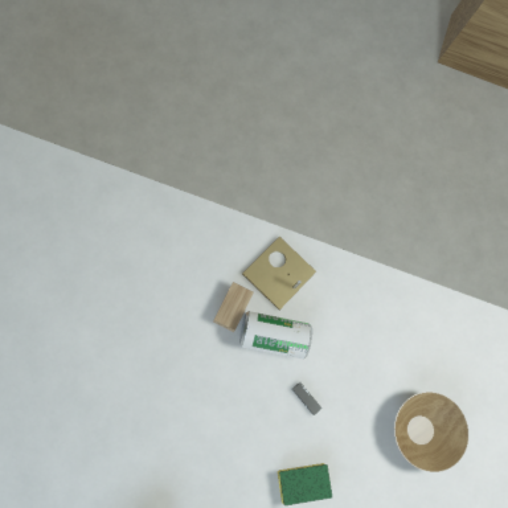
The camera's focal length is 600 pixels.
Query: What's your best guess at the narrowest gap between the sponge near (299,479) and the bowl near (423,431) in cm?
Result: 13
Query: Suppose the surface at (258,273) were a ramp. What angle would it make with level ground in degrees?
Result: 0
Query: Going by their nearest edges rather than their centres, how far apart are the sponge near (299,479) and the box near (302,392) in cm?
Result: 8
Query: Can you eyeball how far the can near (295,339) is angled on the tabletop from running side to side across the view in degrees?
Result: 10
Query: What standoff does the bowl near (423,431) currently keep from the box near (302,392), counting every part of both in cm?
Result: 13
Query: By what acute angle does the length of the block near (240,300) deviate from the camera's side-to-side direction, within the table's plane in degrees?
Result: 64
